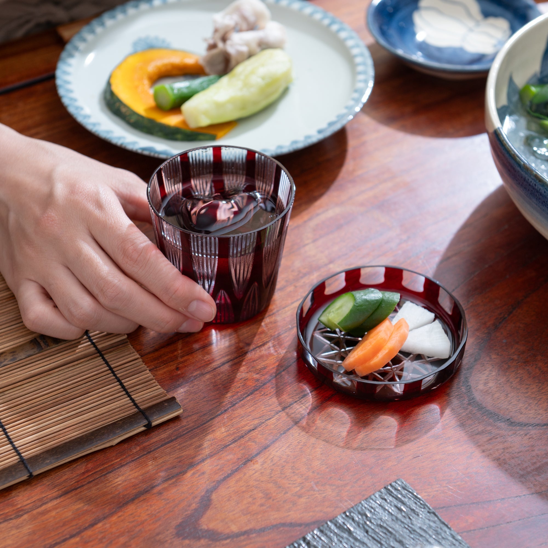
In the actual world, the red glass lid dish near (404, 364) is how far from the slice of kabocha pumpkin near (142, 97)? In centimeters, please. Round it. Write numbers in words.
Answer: twenty-nine centimetres
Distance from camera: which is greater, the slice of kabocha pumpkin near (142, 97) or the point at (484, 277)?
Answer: the slice of kabocha pumpkin near (142, 97)
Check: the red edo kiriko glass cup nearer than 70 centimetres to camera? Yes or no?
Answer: yes
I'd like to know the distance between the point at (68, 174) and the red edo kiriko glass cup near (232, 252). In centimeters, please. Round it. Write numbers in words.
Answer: twelve centimetres
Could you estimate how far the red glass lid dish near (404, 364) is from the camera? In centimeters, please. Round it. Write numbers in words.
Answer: forty-five centimetres
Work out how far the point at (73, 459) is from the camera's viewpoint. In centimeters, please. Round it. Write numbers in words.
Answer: forty-two centimetres
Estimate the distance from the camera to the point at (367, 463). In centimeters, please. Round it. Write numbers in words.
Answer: forty-two centimetres
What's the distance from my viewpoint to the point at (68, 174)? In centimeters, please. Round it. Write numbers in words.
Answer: forty-nine centimetres
